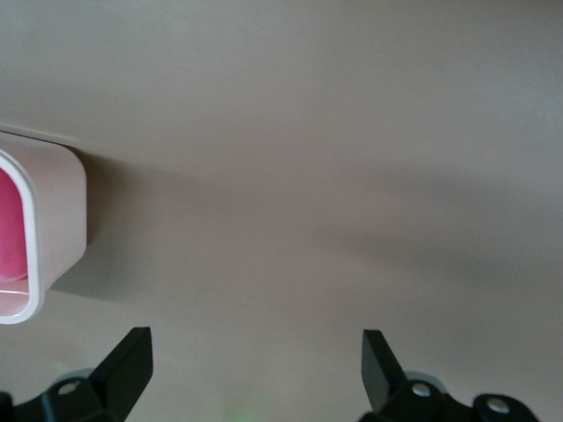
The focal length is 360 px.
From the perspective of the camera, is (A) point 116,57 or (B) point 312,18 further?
(A) point 116,57

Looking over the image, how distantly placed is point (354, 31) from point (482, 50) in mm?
154

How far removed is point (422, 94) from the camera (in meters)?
0.444

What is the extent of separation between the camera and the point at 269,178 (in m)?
0.504

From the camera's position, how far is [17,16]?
18.42 inches

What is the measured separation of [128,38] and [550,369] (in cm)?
79.3

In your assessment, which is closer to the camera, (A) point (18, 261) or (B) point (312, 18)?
(B) point (312, 18)

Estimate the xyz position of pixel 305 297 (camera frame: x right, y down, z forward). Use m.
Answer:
(0.038, 0.137, 0.565)

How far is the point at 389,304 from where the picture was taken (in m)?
0.552

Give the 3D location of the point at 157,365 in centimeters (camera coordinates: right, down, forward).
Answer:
(-22.4, 28.0, 64.8)

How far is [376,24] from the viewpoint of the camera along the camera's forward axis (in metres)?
0.423

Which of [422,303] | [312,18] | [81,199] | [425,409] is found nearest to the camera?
[425,409]

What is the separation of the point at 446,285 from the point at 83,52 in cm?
60.6

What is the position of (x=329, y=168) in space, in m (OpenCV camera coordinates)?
(0.066, -0.058, 0.489)

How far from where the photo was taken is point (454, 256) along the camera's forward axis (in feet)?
1.683

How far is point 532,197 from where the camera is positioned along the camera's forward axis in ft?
1.549

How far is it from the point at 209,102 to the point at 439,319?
46.9cm

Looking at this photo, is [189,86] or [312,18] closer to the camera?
[312,18]

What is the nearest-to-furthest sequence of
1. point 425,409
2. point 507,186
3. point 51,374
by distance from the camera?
point 425,409 → point 507,186 → point 51,374

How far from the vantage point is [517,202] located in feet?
1.564

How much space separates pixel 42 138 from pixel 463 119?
0.586 m

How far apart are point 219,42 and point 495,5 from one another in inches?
12.95

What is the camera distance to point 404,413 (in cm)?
9.9
